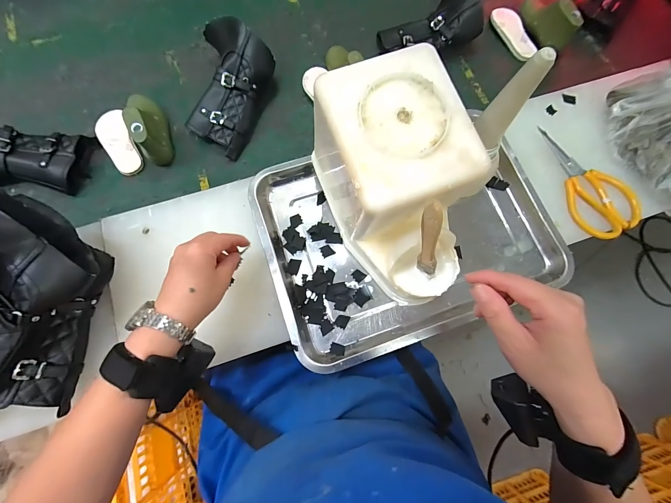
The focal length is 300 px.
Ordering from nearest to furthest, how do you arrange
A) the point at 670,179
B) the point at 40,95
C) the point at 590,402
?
the point at 590,402
the point at 670,179
the point at 40,95

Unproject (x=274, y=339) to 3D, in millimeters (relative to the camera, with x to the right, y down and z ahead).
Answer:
(-82, 119, 400)

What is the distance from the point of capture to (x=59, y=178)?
465 mm

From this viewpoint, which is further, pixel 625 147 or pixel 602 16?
pixel 602 16

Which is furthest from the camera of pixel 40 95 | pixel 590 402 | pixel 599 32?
pixel 599 32

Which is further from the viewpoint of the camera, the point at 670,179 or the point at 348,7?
the point at 348,7

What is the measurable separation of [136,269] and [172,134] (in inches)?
9.86

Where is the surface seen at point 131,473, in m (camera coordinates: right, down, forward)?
(-0.339, 0.370, 0.495)

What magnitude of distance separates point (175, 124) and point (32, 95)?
261mm

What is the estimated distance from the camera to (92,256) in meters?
0.353

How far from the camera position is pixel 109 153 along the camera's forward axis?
1.621 ft

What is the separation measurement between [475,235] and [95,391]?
18.09 inches

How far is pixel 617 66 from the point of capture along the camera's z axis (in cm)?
58.5

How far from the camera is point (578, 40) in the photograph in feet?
1.991

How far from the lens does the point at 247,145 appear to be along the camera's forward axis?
514 millimetres

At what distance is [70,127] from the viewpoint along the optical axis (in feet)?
1.661

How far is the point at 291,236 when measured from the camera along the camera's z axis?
0.421m

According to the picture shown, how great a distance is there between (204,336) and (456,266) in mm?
325

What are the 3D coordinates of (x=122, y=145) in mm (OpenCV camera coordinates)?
(-355, -178, 498)

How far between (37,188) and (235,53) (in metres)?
0.396

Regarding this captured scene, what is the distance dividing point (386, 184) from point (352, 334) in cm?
21.1

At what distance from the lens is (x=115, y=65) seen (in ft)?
1.807

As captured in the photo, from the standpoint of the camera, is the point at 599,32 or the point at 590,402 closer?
the point at 590,402
